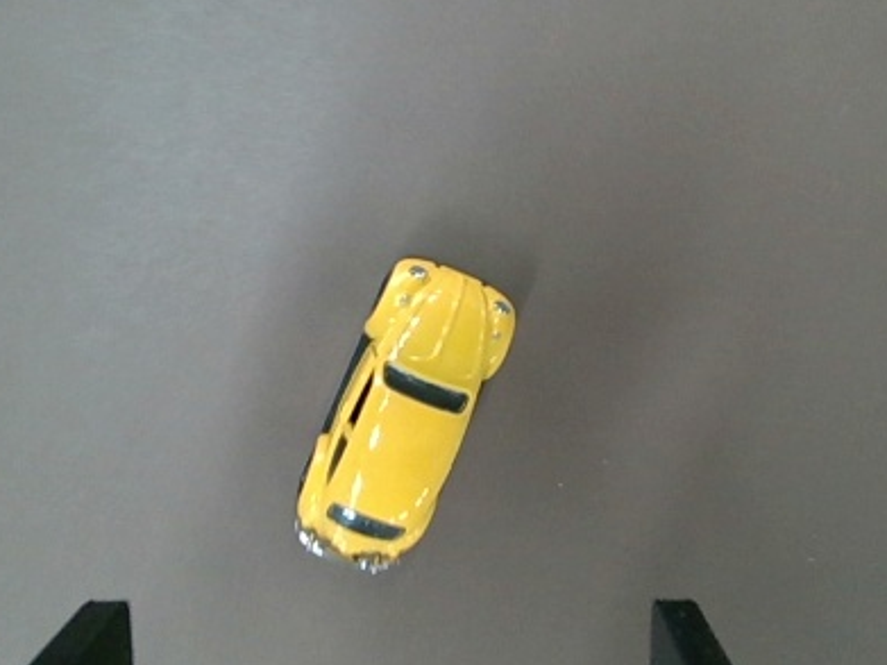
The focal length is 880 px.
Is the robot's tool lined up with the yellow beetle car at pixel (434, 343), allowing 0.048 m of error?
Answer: yep
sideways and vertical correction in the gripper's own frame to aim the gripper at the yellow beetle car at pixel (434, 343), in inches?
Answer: Right 0.2 in and up 1.3 in.
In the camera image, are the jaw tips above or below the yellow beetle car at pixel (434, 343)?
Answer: Below.
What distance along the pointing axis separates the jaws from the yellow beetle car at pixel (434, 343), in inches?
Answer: Roughly 4.9 in.
